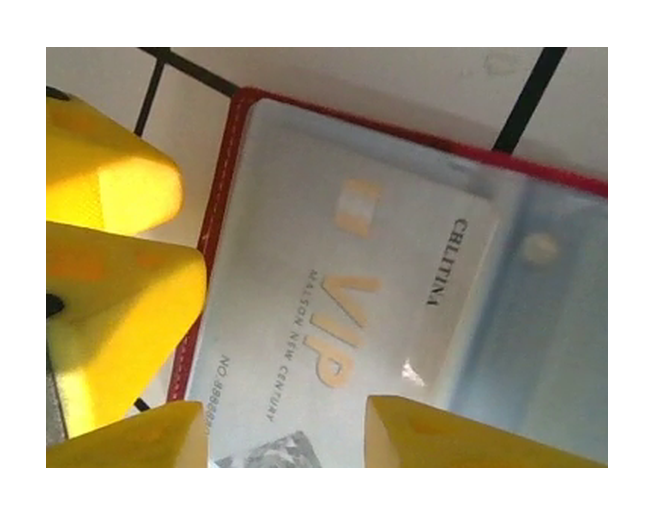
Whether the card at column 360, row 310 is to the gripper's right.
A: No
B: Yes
B
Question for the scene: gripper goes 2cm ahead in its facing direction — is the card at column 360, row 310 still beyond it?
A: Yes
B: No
A
